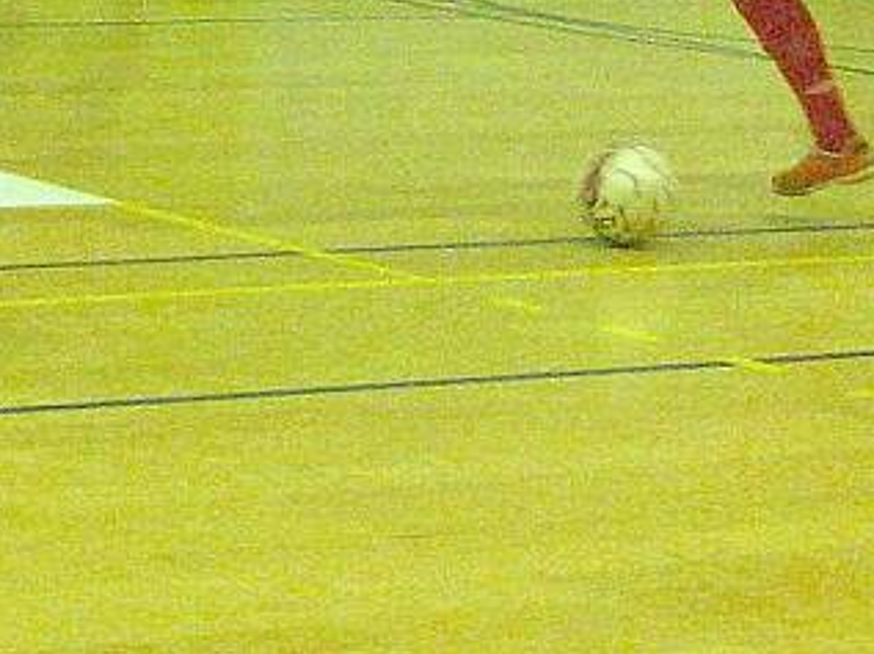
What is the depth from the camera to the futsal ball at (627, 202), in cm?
786.7
